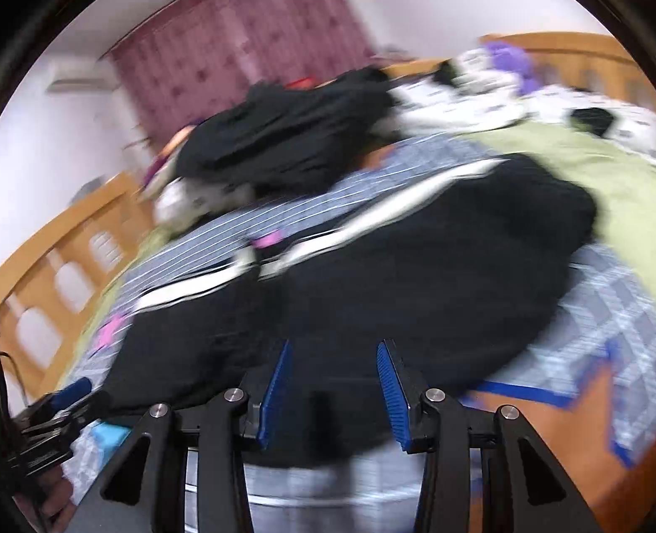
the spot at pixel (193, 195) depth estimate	62 cm
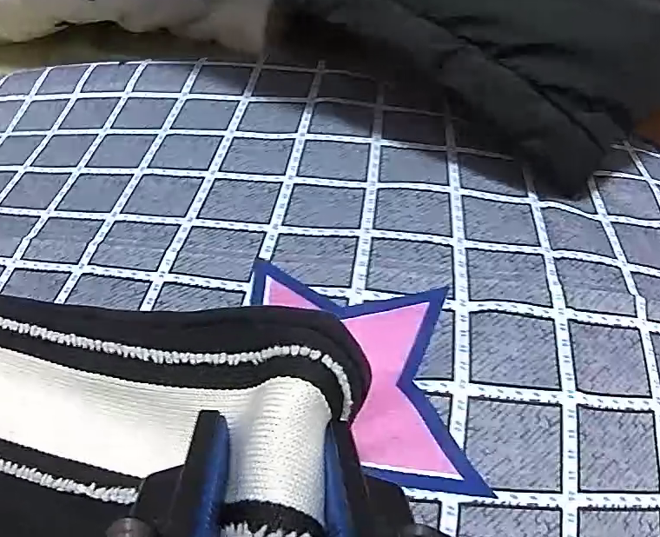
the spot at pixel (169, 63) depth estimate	36 cm
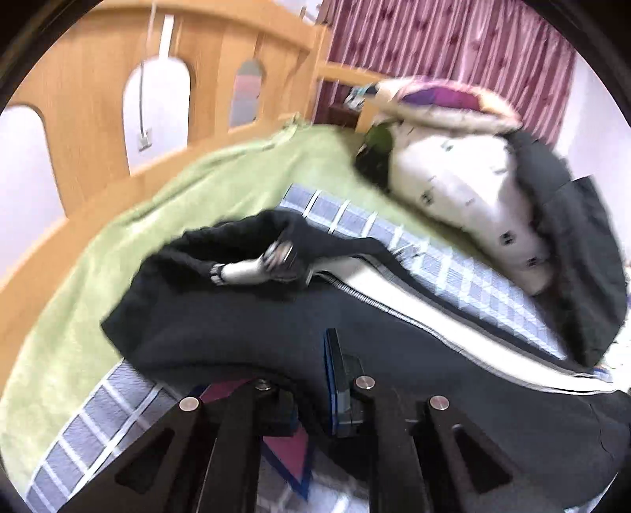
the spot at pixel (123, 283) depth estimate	20 cm
